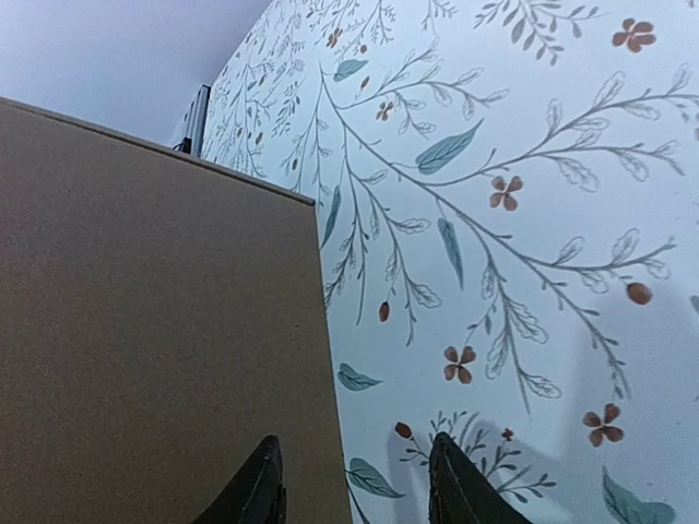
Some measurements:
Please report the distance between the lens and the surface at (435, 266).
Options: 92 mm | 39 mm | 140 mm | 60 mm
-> 140 mm
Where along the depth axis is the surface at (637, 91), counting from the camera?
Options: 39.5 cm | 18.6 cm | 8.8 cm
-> 8.8 cm
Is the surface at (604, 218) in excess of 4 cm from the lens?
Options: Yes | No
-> Yes
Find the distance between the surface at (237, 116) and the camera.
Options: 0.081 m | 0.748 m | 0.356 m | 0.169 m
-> 0.356 m
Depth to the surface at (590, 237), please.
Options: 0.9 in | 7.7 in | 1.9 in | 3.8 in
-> 3.8 in
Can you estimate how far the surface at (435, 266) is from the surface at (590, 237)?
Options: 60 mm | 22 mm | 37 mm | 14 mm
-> 60 mm
